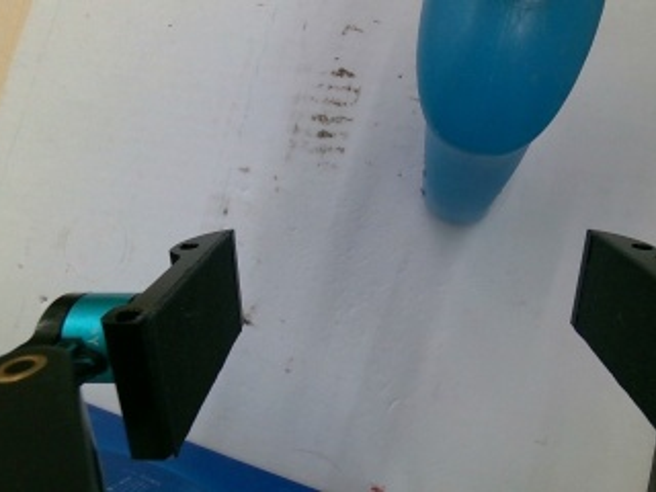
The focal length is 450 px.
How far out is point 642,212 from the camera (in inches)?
10.05

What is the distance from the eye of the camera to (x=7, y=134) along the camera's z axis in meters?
0.365

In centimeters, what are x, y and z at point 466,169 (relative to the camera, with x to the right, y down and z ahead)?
(5.2, -2.9, 16.2)

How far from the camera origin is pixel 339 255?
0.293 m

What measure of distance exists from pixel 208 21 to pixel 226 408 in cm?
27.8

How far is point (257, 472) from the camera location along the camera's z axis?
0.282 m

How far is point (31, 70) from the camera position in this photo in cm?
36.8

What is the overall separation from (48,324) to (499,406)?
24.8 centimetres

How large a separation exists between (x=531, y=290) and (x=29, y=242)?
35.5 centimetres

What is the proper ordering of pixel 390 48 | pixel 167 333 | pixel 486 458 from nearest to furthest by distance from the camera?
pixel 167 333 < pixel 486 458 < pixel 390 48

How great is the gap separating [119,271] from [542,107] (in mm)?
296

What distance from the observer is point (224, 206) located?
316 millimetres

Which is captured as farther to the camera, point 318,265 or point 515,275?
point 318,265

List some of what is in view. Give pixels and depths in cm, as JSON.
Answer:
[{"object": "bottle", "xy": [493, 93], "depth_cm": 12.3}]

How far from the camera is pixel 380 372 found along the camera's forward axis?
278mm

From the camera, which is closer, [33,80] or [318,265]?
[318,265]

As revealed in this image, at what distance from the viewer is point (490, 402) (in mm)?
261

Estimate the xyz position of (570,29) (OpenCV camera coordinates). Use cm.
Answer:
(6.5, -5.8, 11.3)
